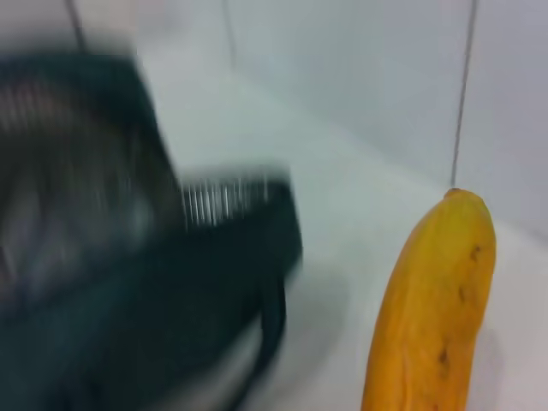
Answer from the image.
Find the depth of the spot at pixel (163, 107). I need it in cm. 68.1 centimeters
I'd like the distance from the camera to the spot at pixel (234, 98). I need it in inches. 26.1 inches
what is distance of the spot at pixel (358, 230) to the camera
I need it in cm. 48.2 centimeters
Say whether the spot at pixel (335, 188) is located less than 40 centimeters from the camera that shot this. No
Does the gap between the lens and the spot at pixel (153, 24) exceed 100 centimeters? No
